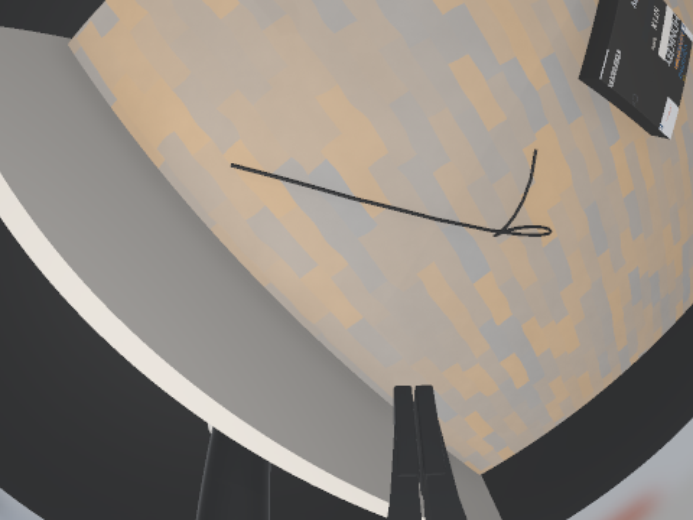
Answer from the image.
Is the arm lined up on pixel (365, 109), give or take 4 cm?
No.
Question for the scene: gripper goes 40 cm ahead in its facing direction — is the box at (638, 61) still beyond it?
No.
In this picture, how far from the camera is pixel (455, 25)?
26.2 cm.
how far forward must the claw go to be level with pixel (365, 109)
22.9 cm.
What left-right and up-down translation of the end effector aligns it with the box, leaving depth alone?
26.7 cm to the right, 16.8 cm up.
